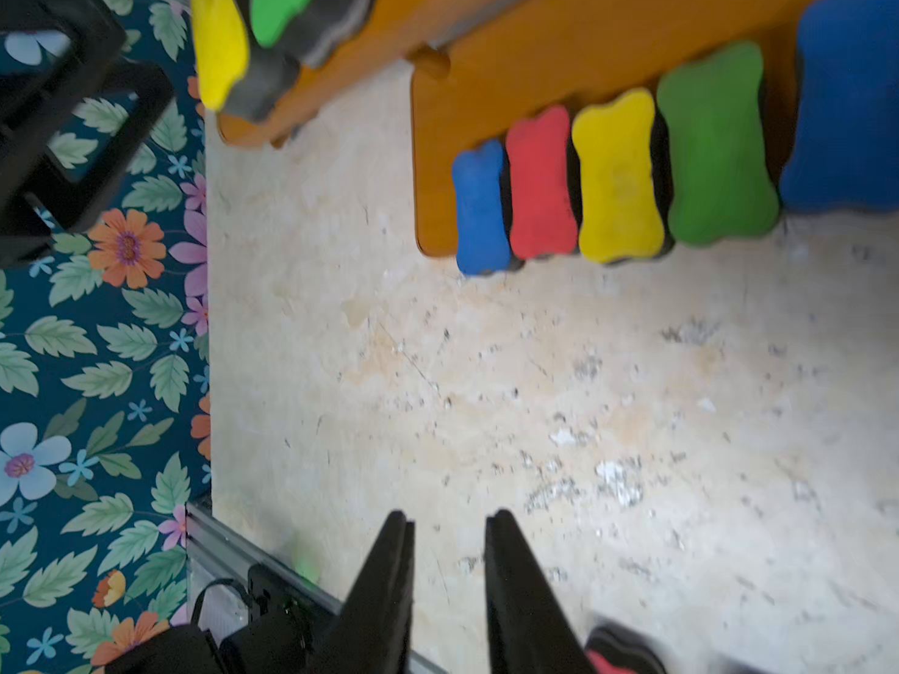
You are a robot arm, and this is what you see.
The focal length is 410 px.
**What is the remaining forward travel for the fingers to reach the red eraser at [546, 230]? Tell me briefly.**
14 centimetres or so.

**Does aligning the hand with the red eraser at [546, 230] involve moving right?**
yes

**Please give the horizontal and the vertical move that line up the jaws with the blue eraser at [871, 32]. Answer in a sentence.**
Slide 14 centimetres right and 10 centimetres up.

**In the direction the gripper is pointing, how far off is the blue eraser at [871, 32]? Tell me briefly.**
Still 10 centimetres.

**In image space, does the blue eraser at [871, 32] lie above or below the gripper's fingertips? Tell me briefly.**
In the image, the blue eraser at [871, 32] is above the gripper's fingertips.

